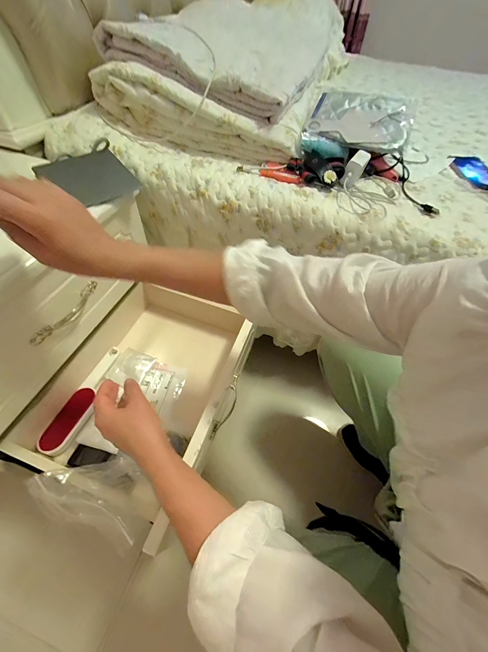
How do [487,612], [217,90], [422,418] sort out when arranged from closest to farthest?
[487,612] → [422,418] → [217,90]

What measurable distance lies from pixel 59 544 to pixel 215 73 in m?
1.058

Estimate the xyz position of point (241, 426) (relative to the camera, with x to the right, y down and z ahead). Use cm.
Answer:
(-0.7, 26.6, 68.8)

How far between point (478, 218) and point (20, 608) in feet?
3.746

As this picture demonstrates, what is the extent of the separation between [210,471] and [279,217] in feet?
1.930

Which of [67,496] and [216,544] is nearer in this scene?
[216,544]

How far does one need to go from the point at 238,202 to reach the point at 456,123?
0.865 metres

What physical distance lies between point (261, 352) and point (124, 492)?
458 mm

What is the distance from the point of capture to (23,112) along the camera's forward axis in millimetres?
519

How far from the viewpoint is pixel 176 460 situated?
1.001ft

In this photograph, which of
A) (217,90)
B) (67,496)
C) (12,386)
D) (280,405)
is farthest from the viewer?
(280,405)

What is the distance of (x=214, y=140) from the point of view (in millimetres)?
555

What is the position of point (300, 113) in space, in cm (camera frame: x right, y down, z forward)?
(12.8, -48.0, 58.4)

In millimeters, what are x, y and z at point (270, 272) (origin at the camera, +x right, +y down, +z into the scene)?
(32, -65, 313)

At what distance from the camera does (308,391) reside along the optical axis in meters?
0.742

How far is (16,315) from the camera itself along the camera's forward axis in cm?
37.1

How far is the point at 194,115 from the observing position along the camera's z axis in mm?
523

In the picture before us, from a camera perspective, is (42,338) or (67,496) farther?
(42,338)

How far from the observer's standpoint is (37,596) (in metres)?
0.502

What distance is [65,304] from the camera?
1.413 feet

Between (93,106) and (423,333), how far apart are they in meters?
0.760

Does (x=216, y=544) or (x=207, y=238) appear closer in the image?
(x=216, y=544)

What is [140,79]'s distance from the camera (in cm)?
49.7
